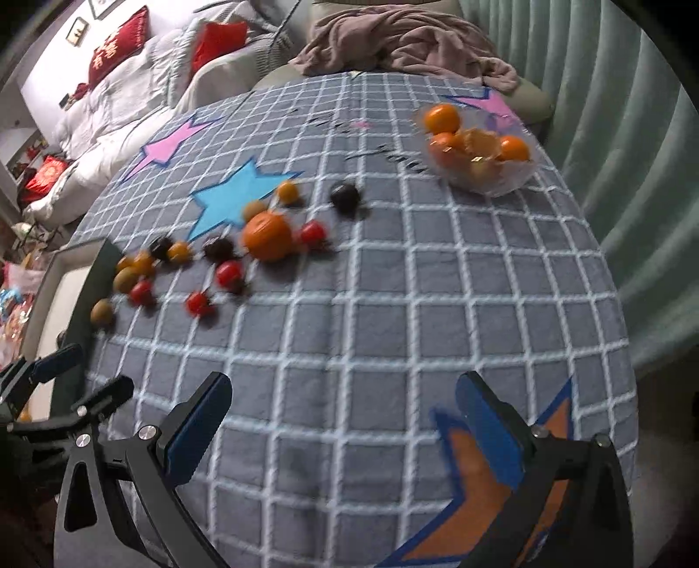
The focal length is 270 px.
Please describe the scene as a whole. A table covered with a grey checked cloth decorated with coloured stars holds a group of orange, red, dark and brownish round fruits, along with a clear bowl of orange fruit and a tray at the left edge. Black gripper fingers with blue inner pads appear in the foreground. Behind the table are a light-coloured sofa with red cushions, a chair draped with a brownish-pink blanket, and a pale green curtain.
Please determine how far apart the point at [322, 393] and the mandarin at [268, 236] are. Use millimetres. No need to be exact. 108 mm
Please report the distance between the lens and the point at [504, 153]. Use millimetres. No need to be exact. 171 mm
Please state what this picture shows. The picture shows a robotic gripper's view of a table with a grey checked cloth, on which small round fruits are scattered.
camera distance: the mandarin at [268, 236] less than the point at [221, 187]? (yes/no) yes
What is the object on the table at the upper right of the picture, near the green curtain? A clear bowl of orange fruit
